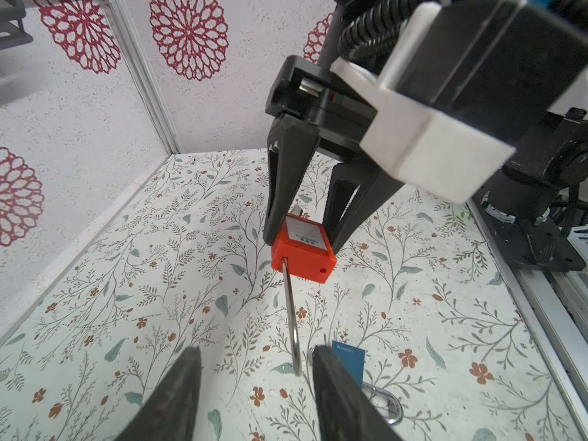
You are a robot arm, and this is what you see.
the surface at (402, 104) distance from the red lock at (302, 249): 9.4 centimetres
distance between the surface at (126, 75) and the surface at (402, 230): 75.5 centimetres
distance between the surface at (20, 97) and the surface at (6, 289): 33.1 centimetres
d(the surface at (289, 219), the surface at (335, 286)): 20.5 centimetres
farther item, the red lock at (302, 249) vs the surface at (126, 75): The surface at (126, 75)
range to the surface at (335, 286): 35.8 centimetres
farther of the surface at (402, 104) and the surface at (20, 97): The surface at (20, 97)
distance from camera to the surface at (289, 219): 18.2 centimetres
